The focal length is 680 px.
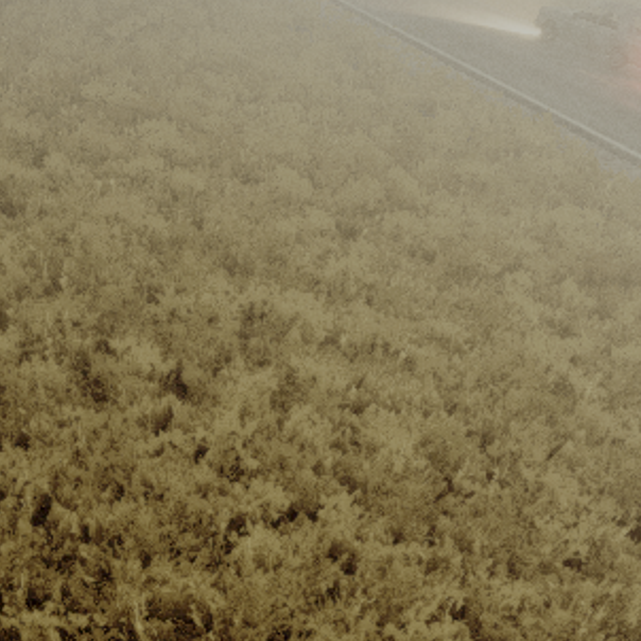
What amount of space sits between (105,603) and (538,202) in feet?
33.4

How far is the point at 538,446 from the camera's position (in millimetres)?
6150

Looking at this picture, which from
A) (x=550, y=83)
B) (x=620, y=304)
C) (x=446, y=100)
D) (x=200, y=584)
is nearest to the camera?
(x=200, y=584)

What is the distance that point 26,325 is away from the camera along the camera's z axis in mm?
6963

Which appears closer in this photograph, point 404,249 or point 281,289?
point 281,289

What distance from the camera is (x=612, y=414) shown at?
7.36 m

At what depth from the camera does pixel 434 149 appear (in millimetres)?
14056

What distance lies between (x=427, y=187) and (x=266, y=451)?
760 cm

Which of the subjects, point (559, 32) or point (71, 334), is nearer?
point (71, 334)

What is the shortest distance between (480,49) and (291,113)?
423 inches

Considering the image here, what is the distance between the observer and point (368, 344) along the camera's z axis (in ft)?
24.7

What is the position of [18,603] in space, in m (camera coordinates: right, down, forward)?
(-2.03, 1.90, 4.17)

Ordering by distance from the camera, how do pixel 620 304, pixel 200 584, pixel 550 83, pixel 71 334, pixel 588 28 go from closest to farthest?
pixel 200 584 < pixel 71 334 < pixel 620 304 < pixel 550 83 < pixel 588 28

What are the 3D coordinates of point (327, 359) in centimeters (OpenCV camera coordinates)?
(6, 46, 721)

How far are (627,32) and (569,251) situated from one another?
14.5 meters

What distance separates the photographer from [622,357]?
8370 mm

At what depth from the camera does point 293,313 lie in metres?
7.51

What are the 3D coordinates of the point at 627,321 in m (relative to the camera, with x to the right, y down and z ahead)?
(3.73, 0.10, 8.73)

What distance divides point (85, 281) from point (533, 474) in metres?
5.15

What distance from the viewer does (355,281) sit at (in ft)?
28.4

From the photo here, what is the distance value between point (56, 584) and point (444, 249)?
7389 mm

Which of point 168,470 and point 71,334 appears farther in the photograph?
point 71,334

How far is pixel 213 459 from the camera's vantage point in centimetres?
567
